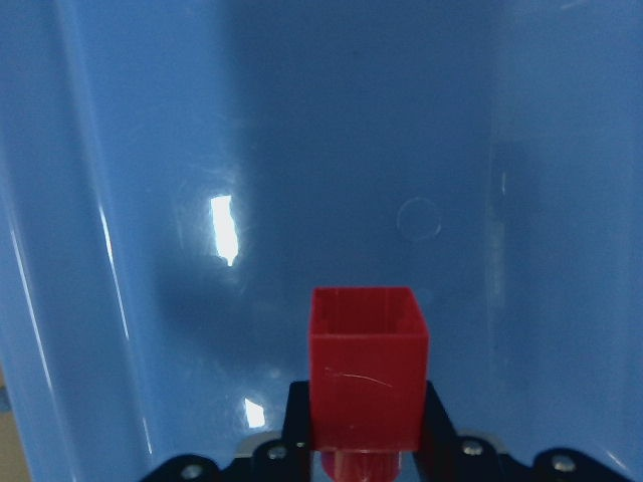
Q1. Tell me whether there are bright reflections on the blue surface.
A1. Yes, bright reflections show on the blue surface.

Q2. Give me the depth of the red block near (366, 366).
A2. Around 12.6 centimetres

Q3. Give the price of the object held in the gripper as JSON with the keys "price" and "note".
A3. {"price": null, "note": "The price can't be told from the photo."}

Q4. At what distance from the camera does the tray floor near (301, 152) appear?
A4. Around 15.7 centimetres

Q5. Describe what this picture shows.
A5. A black gripper holds a red, hollow block-like object above a shiny blue plastic surface with raised edges.

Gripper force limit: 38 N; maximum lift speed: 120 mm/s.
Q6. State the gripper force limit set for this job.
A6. 38 N

